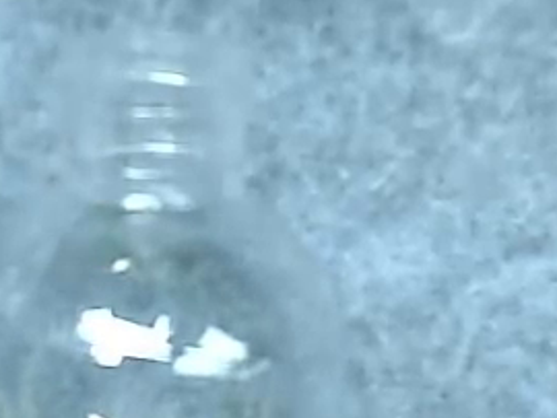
Report the depth value at pixel column 401, row 320. Give it in cm.
=> about 11.3 cm
Work out how far pixel column 248, row 209 is from the camera's viewpoint. Give it in cm.
=> about 10.4 cm
What is the distance between pixel column 401, row 320 and pixel column 104, row 40, measured point to point (cm)?
=> about 4.8 cm
Is pixel column 518, row 124 less than 7.3 cm out from the lens? True or false?
=> false
Guess how far pixel column 104, row 40 is from the lens. Give it in cm.
=> about 10.2 cm
I want to know how far pixel column 518, row 124 is from pixel column 194, row 285. Give it in cm.
=> about 4.0 cm
What's the range from the camera to pixel column 194, row 285 (cm)?
=> about 10.3 cm
How far does the camera sit from pixel column 192, row 196 (cm)?
=> about 10.1 cm
